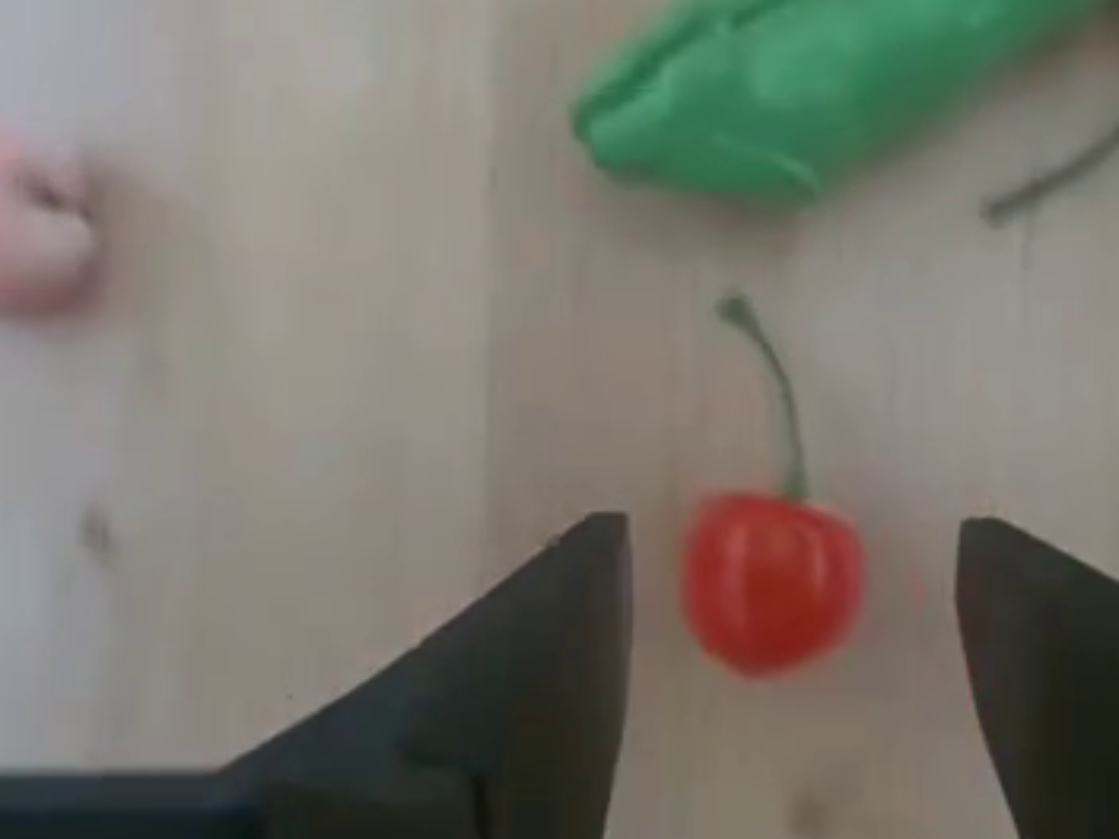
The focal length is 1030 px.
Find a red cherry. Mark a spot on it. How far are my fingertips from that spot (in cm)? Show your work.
Where the fingertips would meet: pixel (806, 574), depth ≈ 10.9 cm
Red cherry: pixel (770, 551), depth ≈ 13.7 cm
Forward = object depth - fingertip depth = 13.7 - 10.9 = 2.8 cm
Right of the fingertips ≈ -0.2 cm
Down from the fingertips ≈ 0.2 cm
Straight-line distance = sqrt(forward^2 + right^2 + down^2) = sqrt(2.8^2 + (-0.2)^2 + 0.2^2) = 2.8 cm
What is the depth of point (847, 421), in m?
0.157
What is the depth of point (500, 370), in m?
0.162
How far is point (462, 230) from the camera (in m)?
0.164
